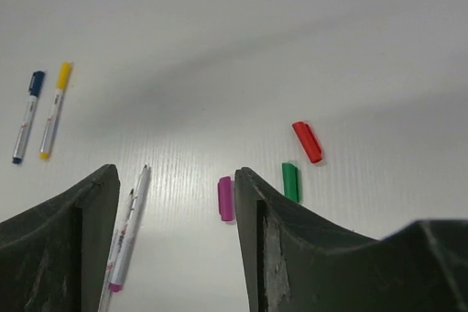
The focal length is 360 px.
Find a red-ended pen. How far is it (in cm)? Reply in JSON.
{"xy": [304, 132], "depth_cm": 33.8}
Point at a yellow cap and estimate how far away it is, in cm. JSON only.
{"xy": [66, 68], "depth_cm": 50.7}
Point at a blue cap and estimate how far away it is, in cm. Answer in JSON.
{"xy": [38, 78], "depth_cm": 52.1}
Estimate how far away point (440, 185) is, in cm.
28.7
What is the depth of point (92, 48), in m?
0.509
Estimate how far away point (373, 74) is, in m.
0.341
